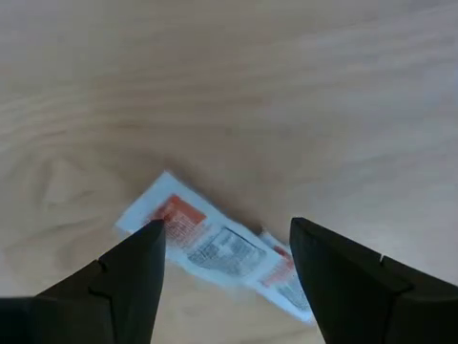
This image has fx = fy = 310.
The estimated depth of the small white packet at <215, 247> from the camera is 12.2 cm.
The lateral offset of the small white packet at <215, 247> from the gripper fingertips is 0.3 cm to the left.
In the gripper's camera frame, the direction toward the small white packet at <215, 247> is down.
